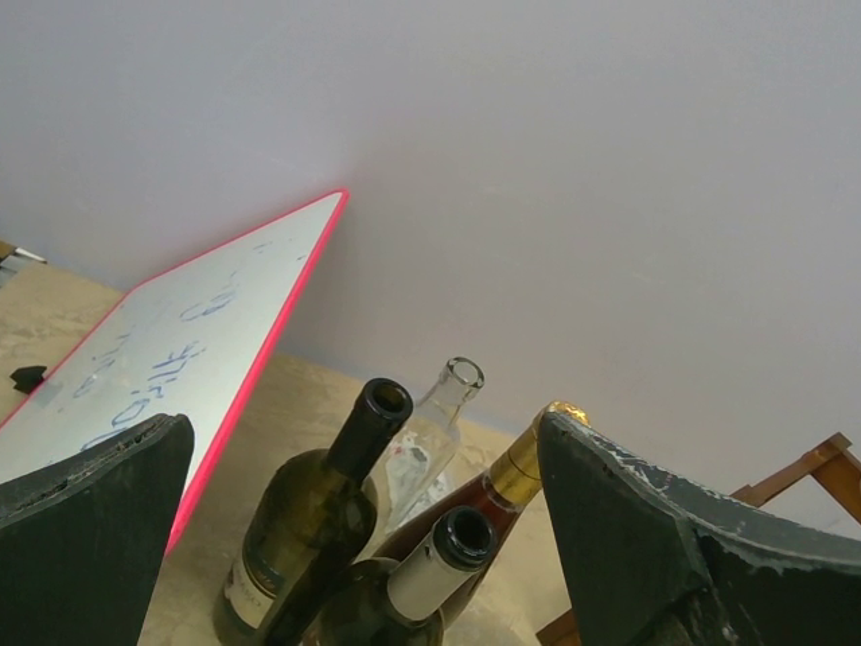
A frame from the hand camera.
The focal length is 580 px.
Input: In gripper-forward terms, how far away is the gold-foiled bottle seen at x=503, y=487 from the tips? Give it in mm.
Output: 72 mm from the fingertips.
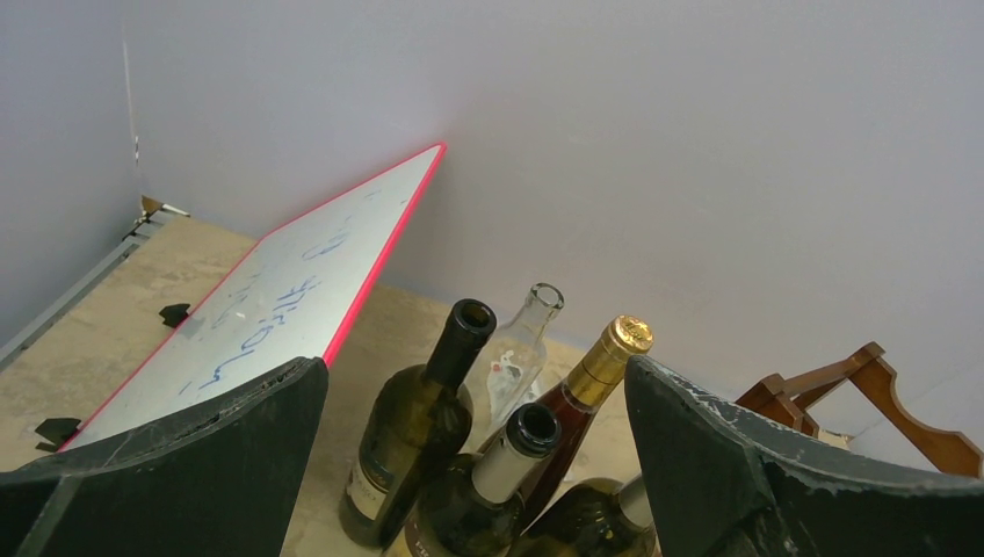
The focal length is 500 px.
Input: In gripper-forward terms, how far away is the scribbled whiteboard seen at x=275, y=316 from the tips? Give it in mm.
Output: 159 mm from the fingertips.
